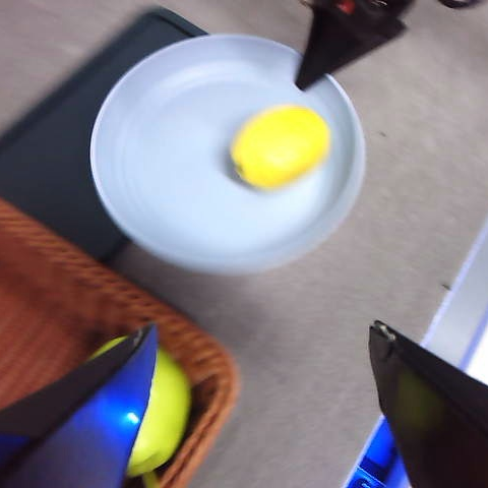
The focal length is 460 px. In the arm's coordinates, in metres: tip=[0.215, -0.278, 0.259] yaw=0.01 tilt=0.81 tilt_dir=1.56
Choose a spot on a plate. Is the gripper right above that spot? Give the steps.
Plate: pixel (167, 172)
Spot straight below the gripper: (261, 419)
Error right in the picture ≈ -0.077 m
Error up in the picture ≈ 0.187 m
Picture right, in the arm's axes = (cos(yaw), sin(yaw)) = (cos(0.01), sin(0.01)) = (1.000, 0.010)
Picture up, in the arm's axes = (-sin(yaw), cos(yaw)) = (-0.010, 1.000)
Move = error right × picture right + error up × picture up = -0.077 × (1.000, 0.010) + 0.187 × (-0.010, 1.000) = (-0.079, 0.186) m
Target = tip + move = (0.215, -0.278) + (-0.079, 0.186) = (0.136, -0.092) m
Length of the move = √((-0.079)² + 0.186²) = 0.202 m
Lined up (within 0.02 m)? 0.202 ≥ 0.02, so no
